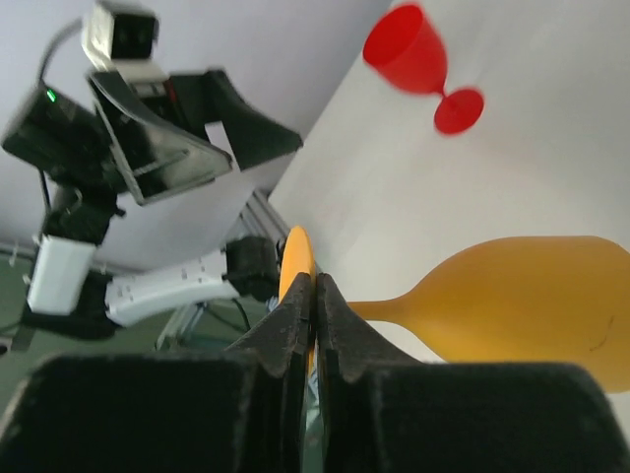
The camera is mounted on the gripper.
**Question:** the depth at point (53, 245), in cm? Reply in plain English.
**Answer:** In camera coordinates, point (53, 245) has a depth of 42.6 cm.

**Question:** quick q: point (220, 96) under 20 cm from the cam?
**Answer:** no

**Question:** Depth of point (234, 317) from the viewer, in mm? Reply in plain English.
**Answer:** The camera is separated from point (234, 317) by 862 mm.

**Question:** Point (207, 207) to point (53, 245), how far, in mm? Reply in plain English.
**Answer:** The distance separating point (207, 207) and point (53, 245) is roughly 443 mm.

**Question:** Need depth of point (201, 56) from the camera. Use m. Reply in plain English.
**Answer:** Point (201, 56) sits 0.694 m from the camera.

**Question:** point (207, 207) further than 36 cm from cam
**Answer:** yes

